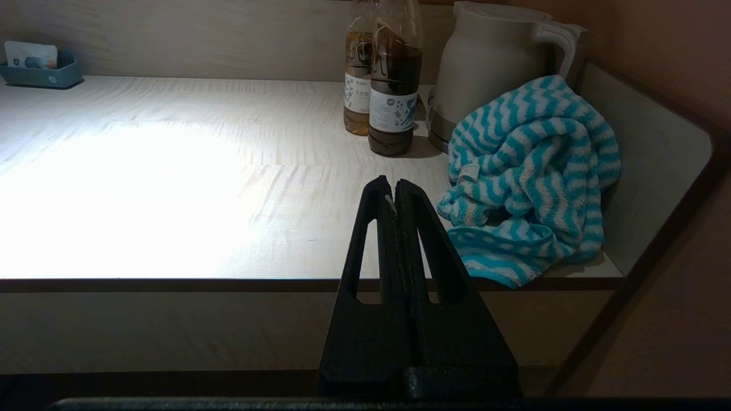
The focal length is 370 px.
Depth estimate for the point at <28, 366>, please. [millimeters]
402 mm
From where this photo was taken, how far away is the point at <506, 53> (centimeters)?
43.8 cm
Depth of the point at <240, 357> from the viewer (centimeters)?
41.9 cm
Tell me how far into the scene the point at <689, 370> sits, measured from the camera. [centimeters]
32.2 cm
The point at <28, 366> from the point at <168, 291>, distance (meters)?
0.211 m
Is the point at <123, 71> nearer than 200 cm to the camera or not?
Yes
